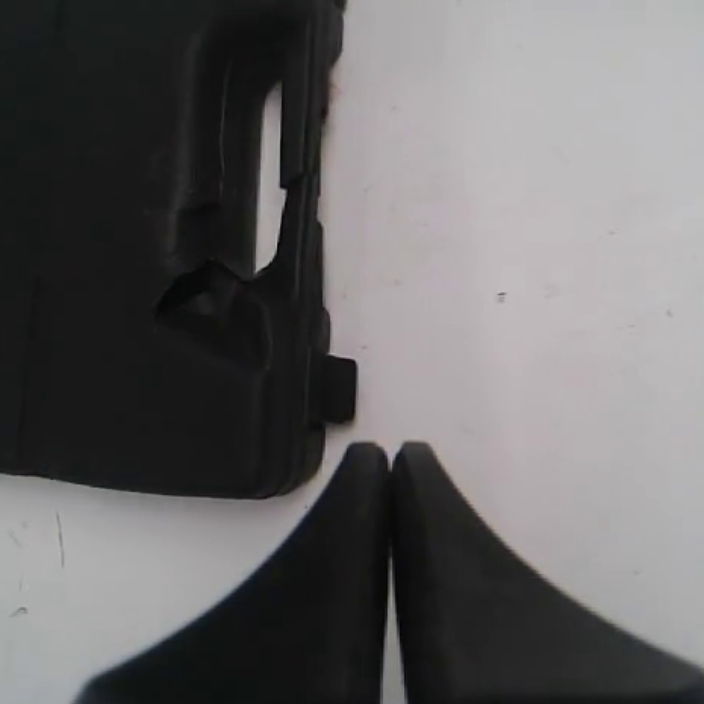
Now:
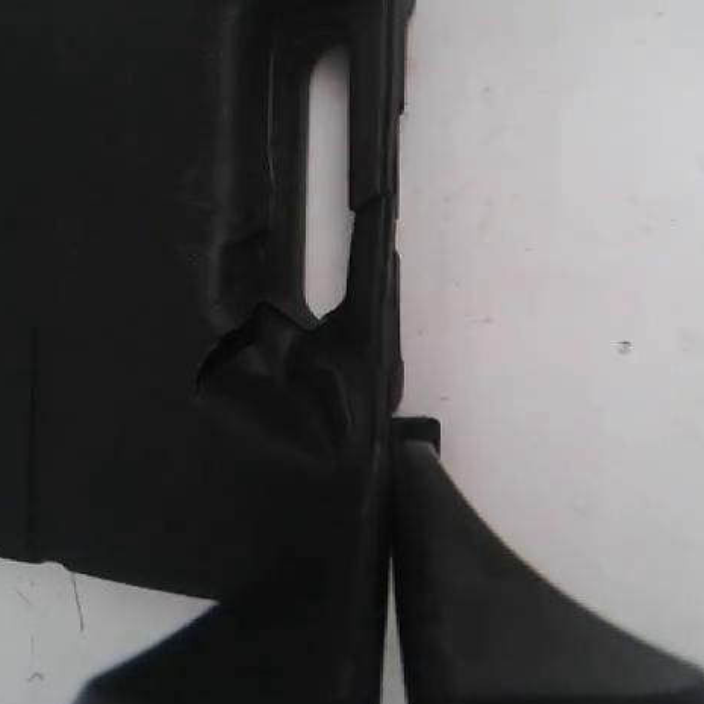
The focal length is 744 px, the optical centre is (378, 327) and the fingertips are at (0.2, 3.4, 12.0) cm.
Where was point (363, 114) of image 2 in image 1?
[290, 112]
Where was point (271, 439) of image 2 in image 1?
[213, 359]
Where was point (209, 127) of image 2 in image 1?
[172, 122]
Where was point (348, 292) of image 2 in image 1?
[278, 251]
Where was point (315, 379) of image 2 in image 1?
[249, 313]
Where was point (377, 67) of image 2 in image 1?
[302, 80]
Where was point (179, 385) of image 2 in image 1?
[140, 316]
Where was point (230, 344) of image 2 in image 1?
[185, 290]
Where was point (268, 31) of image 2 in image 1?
[221, 54]
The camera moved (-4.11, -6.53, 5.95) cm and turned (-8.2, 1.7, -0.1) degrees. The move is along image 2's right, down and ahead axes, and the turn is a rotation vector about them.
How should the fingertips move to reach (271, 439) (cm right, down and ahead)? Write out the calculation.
Match in image 1: (213, 359)
Lens distortion: small
Corrected for the turn = (213, 359) rotated by (8.2, -1.7, 0.1) degrees = (189, 252)
Disparity in y = 252 − 439 = -187 px
Pixels from centre = 252 − 327 = -75 px
Depth = (focal length × move down − pixels from centre × move ahead) / disparity = (744 × (-6.53) − (-75) × 5.95) / (-187) = (-4858.32 − (-446.25)) / (-187) = -4412.07 / (-187) = 23.6 cm
Right of the camera = (x − centre x) × depth / focal length = (271 − 378) × 23.6 / 744 = -3.4 cm
Down from the camera = (y − centre y) × depth / focal length = (439 − 327) × 23.6 / 744 = 3.6 cm
Offset = (right, down, depth) − fingertips = (-3.4, 3.6, 23.6) − (0.2, 3.4, 12.0) = (-3.6, 0.2, 11.6) cm
Between the fingers? no
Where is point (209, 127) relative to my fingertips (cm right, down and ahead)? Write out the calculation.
Match in image 1: (172, 122)
Lens distortion: small
Corrected for the turn = (172, 122) rotated by (8.2, -1.7, 0.1) degrees = (137, -1)
Disparity in y = -1 − 127 = -128 px
Pixels from centre = -1 − 327 = -328 px
Depth = (focal length × move down − pixels from centre × move ahead) / disparity = (744 × (-6.53) − (-328) × 5.95) / (-128) = (-4858.32 − (-1951.6)) / (-128) = -2906.72 / (-128) = 22.7 cm
Right of the camera = (x − centre x) × depth / focal length = (209 − 378) × 22.7 / 744 = -5.2 cm
Down from the camera = (y − centre y) × depth / focal length = (127 − 327) × 22.7 / 744 = -6.1 cm
Offset = (right, down, depth) − fingertips = (-5.2, -6.1, 22.7) − (0.2, 3.4, 12.0) = (-5.4, -9.5, 10.7) cm
Between the fingers? no
